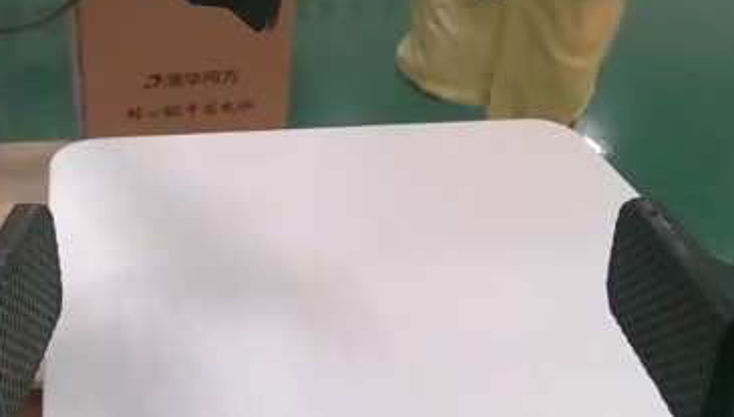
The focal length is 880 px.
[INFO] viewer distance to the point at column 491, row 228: 80 centimetres
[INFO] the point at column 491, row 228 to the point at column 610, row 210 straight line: 11 centimetres
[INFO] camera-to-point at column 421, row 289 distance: 73 centimetres
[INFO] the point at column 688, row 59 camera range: 275 centimetres
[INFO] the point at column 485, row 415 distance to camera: 63 centimetres
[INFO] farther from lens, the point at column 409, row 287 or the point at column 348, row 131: the point at column 348, row 131
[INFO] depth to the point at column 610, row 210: 82 centimetres
